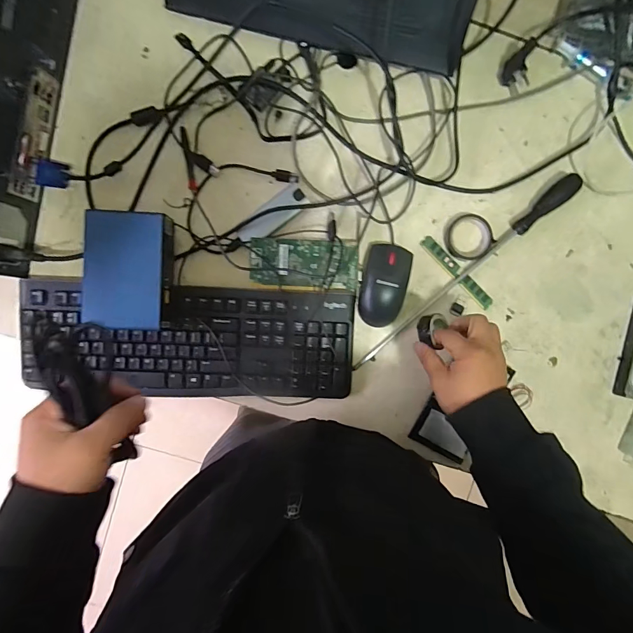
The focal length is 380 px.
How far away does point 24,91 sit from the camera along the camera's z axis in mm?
482

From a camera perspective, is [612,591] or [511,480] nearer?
[612,591]

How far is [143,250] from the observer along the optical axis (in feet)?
1.561

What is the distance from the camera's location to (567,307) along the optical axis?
52.0 centimetres

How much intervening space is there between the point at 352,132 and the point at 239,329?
0.305m

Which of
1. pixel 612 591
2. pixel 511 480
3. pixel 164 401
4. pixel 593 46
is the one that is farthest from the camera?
pixel 164 401

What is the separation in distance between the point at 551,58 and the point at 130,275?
0.608m

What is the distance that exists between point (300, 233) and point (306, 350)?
6.18 inches

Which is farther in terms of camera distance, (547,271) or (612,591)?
(547,271)

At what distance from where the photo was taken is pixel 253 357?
524 mm

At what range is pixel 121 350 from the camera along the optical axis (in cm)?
52.6

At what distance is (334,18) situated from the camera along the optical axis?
50.2 centimetres

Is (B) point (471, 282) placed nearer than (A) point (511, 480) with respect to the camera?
No

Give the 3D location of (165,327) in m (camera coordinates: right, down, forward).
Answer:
(-0.197, 0.015, 0.522)

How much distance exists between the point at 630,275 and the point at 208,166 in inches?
23.66

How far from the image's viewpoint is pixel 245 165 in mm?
529

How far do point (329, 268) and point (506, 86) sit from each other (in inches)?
13.24

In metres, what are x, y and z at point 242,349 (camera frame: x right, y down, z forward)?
(-0.098, 0.045, 0.524)

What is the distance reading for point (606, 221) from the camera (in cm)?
50.6

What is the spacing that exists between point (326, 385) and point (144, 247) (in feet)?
0.926

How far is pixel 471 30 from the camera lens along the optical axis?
511mm

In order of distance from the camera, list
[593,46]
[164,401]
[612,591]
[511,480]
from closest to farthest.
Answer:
[612,591] → [511,480] → [593,46] → [164,401]

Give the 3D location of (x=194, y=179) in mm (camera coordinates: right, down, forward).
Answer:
(-160, -181, 532)
